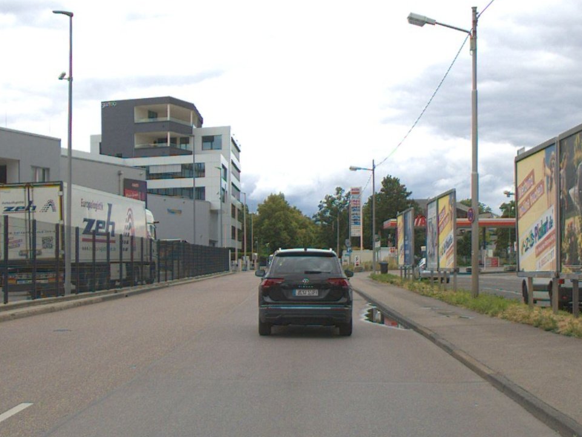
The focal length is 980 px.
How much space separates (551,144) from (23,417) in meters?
14.6

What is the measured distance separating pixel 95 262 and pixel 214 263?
44.5 metres

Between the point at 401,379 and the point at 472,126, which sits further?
the point at 472,126

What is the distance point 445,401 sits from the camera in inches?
411

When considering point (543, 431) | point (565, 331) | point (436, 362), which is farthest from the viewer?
point (565, 331)

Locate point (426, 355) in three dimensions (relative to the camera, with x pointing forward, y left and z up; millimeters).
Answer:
(14980, -2066, -1998)

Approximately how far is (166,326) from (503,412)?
40.5ft

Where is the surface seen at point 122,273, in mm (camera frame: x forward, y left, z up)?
(39033, 6750, -2081)

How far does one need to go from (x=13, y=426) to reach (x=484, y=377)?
6108 mm

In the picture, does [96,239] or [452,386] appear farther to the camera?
[96,239]

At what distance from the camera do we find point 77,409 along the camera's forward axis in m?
9.62

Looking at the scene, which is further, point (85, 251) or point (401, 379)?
point (85, 251)

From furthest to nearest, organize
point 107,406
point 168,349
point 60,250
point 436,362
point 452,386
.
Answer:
point 60,250 → point 168,349 → point 436,362 → point 452,386 → point 107,406

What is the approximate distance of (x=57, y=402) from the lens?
33.2 feet

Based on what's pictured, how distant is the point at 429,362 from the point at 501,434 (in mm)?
5533

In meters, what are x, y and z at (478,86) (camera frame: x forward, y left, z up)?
(29.33, -5.58, 3.72)

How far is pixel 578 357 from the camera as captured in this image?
13275mm

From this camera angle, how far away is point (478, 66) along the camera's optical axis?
2941 cm

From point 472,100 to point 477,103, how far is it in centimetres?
19

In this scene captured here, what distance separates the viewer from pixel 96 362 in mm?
13726

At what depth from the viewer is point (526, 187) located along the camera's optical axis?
23190 mm

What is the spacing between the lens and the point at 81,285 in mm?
31807

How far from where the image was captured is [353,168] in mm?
71785
